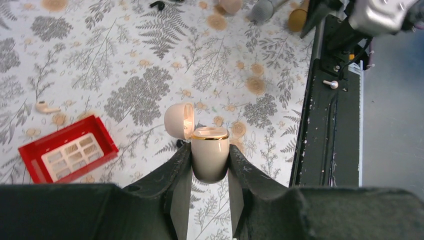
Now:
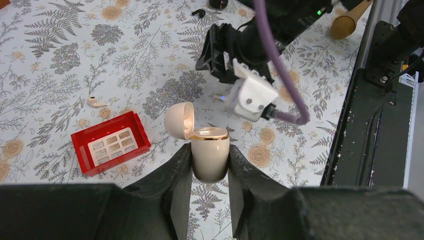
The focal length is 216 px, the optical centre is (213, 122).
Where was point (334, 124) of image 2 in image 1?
[299, 113]
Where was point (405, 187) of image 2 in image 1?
[361, 164]
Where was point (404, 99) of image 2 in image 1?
[354, 85]
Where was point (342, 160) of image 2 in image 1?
[308, 145]
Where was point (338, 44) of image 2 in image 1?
[296, 36]
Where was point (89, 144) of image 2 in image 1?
[43, 156]
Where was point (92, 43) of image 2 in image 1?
[33, 38]
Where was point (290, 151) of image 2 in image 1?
[262, 142]
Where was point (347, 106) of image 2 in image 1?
[308, 95]
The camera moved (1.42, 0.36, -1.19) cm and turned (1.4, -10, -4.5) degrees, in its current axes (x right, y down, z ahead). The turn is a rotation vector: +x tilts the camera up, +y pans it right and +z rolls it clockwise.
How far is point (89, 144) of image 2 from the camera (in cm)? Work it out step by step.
Match in image 1: (43, 156)
Lens distortion: small
Corrected for the turn = (43, 156) rotated by (-1.4, 10, 4.5) degrees = (95, 147)
Parallax in x = 95 - 89 = 6 px, too small to triangulate
Depth by eye ≈ 34.4 cm
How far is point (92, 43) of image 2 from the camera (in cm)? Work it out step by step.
Match in image 1: (33, 38)
Lens distortion: small
Corrected for the turn = (33, 38) rotated by (-1.4, 10, 4.5) degrees = (96, 42)
Parallax in x = 96 - 92 = 4 px, too small to triangulate
Depth by eye ≈ 42.4 cm
